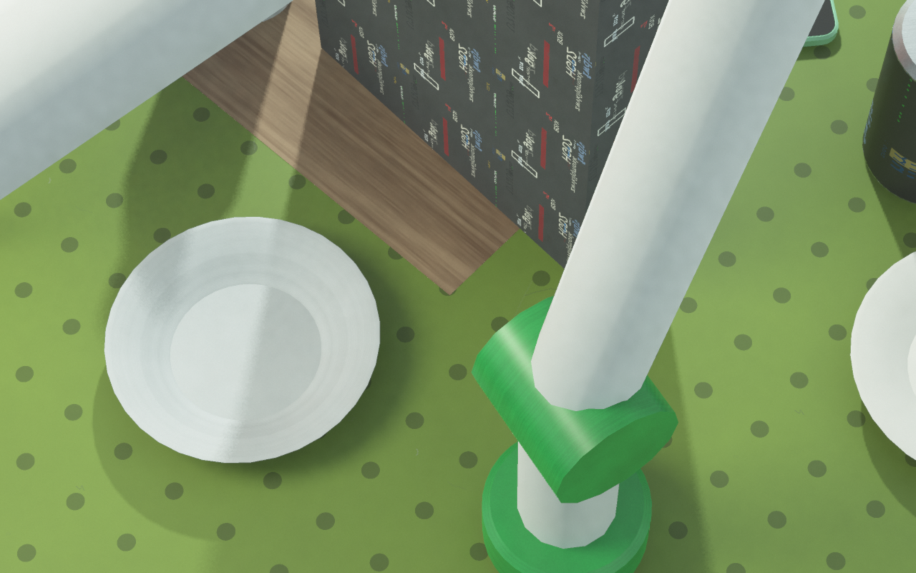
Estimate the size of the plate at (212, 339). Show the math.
Actual span ≈ 14.0 cm
Endpoints: (105, 339), (379, 339)
Span in pixels = 379 - 105 = 274 px
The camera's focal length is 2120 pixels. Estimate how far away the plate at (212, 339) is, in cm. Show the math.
Depth = focal length * actual span / span in pixels = 2120 * 14.0 / 274 = 108.3 cm
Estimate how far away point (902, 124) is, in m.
1.088
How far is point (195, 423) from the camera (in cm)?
107.7
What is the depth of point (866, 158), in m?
1.148
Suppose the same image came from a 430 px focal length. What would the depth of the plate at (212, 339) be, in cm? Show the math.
Depth = focal length * actual span / span in pixels = 430 * 14.0 / 274 = 22.0 cm
